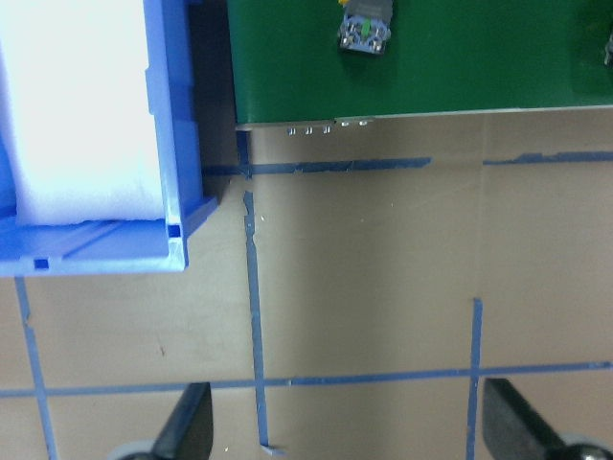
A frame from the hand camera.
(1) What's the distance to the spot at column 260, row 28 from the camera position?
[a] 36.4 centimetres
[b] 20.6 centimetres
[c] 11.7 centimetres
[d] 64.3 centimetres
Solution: [a] 36.4 centimetres
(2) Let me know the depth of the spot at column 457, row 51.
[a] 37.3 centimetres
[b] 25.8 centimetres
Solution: [a] 37.3 centimetres
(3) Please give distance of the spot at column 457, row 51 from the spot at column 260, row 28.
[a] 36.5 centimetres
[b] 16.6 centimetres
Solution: [b] 16.6 centimetres
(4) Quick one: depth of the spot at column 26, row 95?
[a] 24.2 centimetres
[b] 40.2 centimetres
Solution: [b] 40.2 centimetres
